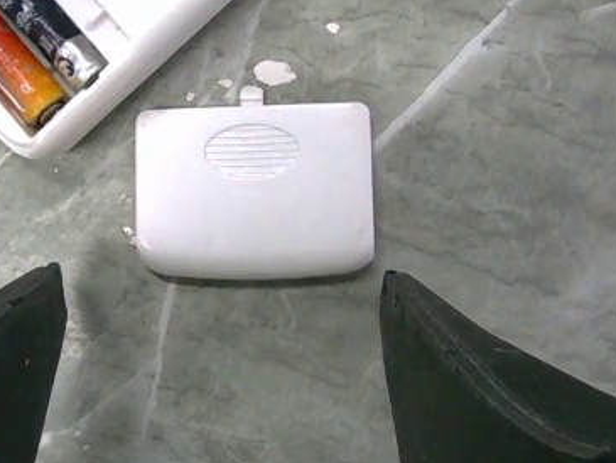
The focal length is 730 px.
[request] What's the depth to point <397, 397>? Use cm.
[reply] Roughly 13.3 centimetres.
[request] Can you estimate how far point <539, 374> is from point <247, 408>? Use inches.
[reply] Roughly 3.1 inches.
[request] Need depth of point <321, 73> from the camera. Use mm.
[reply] Roughly 153 millimetres.
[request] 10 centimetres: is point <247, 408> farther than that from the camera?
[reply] Yes.
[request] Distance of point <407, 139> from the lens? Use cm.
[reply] Roughly 15.3 centimetres.
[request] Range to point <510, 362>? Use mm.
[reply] Roughly 99 millimetres.
